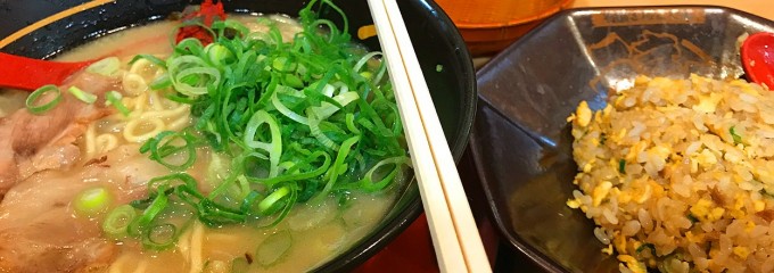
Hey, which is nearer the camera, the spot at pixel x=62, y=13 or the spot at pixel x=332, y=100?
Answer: the spot at pixel x=332, y=100
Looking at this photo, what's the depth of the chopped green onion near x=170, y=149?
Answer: approx. 260 millimeters
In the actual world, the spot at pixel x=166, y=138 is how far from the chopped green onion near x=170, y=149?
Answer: approx. 5 millimeters
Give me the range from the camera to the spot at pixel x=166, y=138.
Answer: approx. 263 millimeters
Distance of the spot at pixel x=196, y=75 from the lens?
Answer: approx. 275 millimeters
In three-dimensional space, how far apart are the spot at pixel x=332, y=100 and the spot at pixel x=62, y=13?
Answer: approx. 124 millimeters
